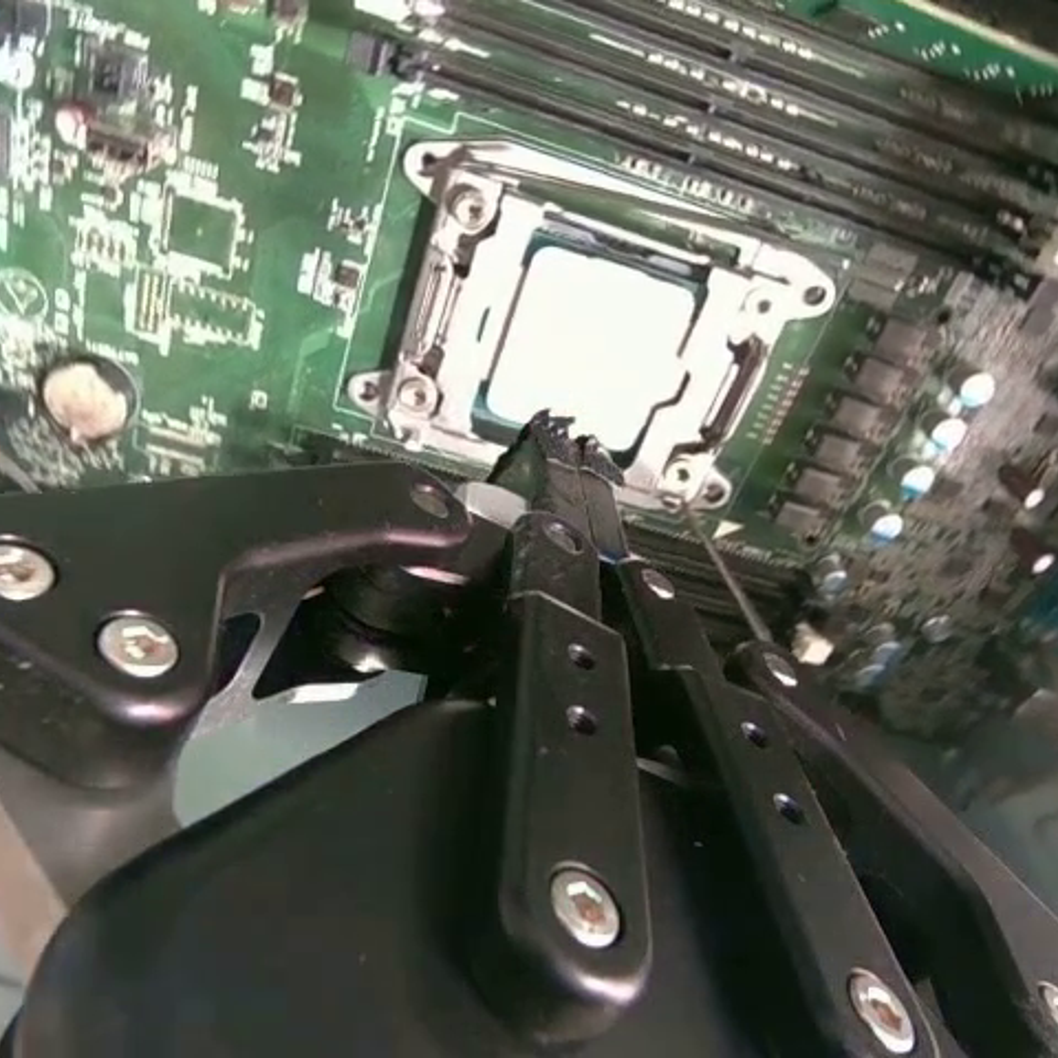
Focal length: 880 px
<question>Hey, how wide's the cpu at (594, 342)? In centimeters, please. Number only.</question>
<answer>4.3</answer>
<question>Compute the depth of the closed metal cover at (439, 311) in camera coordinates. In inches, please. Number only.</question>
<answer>7.9</answer>
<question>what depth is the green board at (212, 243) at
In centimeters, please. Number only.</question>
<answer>20.0</answer>
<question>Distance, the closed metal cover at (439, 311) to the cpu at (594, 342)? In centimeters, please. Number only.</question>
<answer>3.6</answer>
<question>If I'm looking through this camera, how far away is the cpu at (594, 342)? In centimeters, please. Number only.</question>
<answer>20.2</answer>
